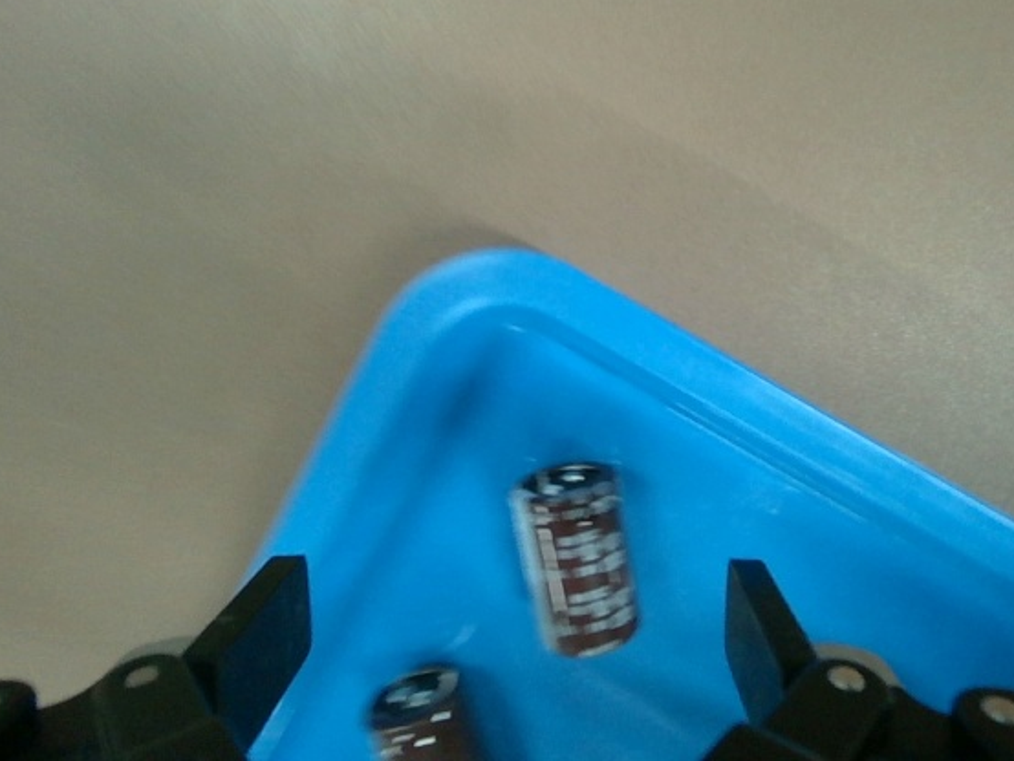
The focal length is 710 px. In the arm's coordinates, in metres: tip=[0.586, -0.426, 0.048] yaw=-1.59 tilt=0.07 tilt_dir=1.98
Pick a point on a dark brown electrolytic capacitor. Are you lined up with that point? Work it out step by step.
Dark brown electrolytic capacitor: at (575, 557)
Where the gripper would land: (529, 554)
Offset right in the picture ≈ 0.012 m
Offset up in the picture ≈ -0.001 m
Picture right, in the arm's axes = (cos(yaw), sin(yaw)) = (cos(-1.59), sin(-1.59)) = (-0.019, -1.000)
Picture up, in the arm's axes = (-sin(yaw), cos(yaw)) = (1.000, -0.019)
Move = offset right * picture right + offset up * picture up = 0.012 * (-0.019, -1.000) + (-0.001) * (1.000, -0.019) = (-0.001, -0.012) m
Goal = tip + move = (0.586, -0.426) + (-0.001, -0.012) = (0.585, -0.438) m
Distance to move = sqrt((-0.001)^2 + (-0.012)^2) = 0.012 m
Lined up (within 0.02 m)? 0.012 < 0.02, so yes
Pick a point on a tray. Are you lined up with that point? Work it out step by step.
Tray: at (447, 377)
Where the gripper would land: (529, 554)
Offset right in the picture ≈ -0.023 m
Offset up in the picture ≈ 0.045 m
Picture right, in the arm's axes = (cos(yaw), sin(yaw)) = (cos(-1.59), sin(-1.59)) = (-0.019, -1.000)
Picture up, in the arm's axes = (-sin(yaw), cos(yaw)) = (1.000, -0.019)
Move = offset right * picture right + offset up * picture up = -0.023 * (-0.019, -1.000) + 0.045 * (1.000, -0.019) = (0.045, 0.022) m
Goal = tip + move = (0.586, -0.426) + (0.045, 0.022) = (0.631, -0.404) m
Distance to move = sqrt(0.045^2 + 0.022^2) = 0.050 m
Lined up (within 0.02 m)? 0.050 >= 0.02, so no
